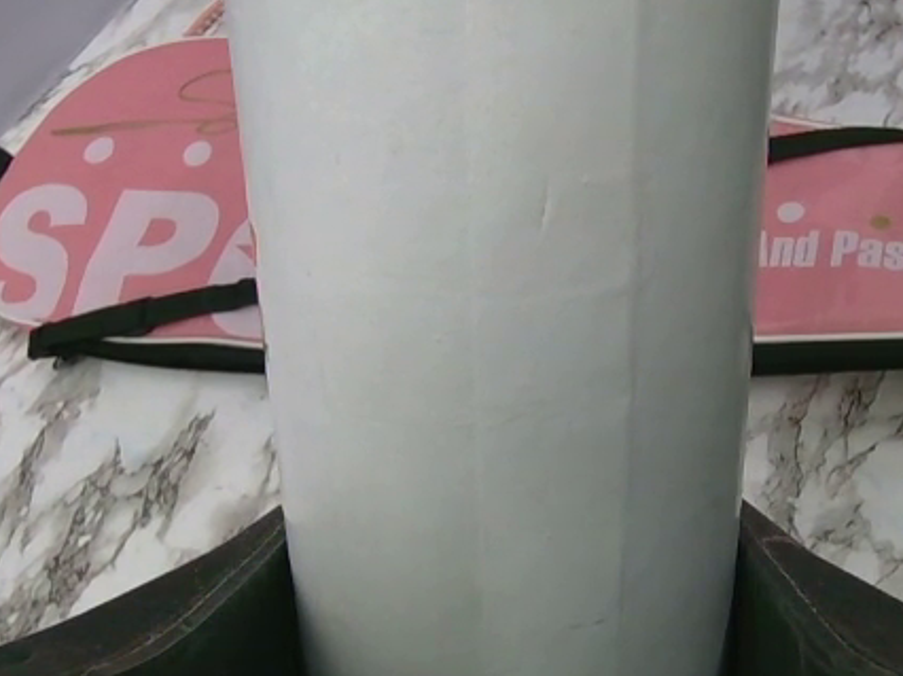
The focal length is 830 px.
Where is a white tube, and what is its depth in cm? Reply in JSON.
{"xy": [503, 87], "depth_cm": 7.4}
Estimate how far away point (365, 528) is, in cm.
8.9
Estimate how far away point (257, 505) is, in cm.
42.2
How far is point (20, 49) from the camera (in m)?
0.626
